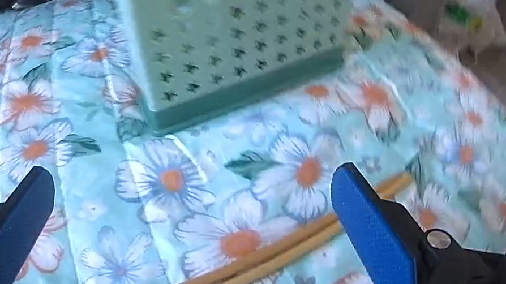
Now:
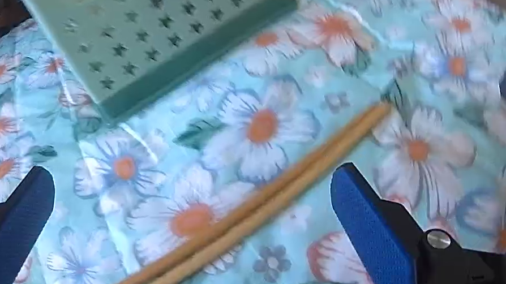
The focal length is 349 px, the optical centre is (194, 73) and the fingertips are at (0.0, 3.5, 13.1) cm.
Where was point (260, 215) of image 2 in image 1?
[299, 249]
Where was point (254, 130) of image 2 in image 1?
[302, 174]
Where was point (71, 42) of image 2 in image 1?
[151, 49]
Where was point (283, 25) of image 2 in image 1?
[332, 82]
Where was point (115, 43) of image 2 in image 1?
[189, 61]
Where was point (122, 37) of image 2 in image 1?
[197, 57]
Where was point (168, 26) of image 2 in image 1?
[239, 57]
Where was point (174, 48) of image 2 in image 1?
[236, 77]
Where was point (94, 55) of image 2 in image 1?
[167, 67]
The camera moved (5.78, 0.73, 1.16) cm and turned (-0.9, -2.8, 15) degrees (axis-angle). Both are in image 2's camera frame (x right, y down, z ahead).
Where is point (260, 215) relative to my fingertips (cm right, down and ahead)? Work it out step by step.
In image 1: (299, 249)
Lens distortion: too large to triangulate
Depth by eye ≈ 15.5 cm
Right of the camera ≈ 3.2 cm
Down from the camera ≈ 6.8 cm
From the fingertips = (right, down, depth) - fingertips = (3.2, 6.8, 15.5) - (0.0, 3.5, 13.1) = (3.2, 3.3, 2.4) cm
Would closing now pinch that exact spot? no
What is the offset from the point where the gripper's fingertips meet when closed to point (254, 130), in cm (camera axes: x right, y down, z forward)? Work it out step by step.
In image 1: (302, 174)
Lens distortion: too large to triangulate
Depth by eye ≈ 19.2 cm
Right of the camera = (x - centre x) * depth / focal length = (254 - 194) * 19.2 / 349 = 3.3 cm
Down from the camera = (y - centre y) * depth / focal length = (130 - 73) * 19.2 / 349 = 3.1 cm
From the fingertips = (right, down, depth) - fingertips = (3.3, 3.1, 19.2) - (0.0, 3.5, 13.1) = (3.3, -0.4, 6.1) cm
Would closing now pinch that exact spot? no
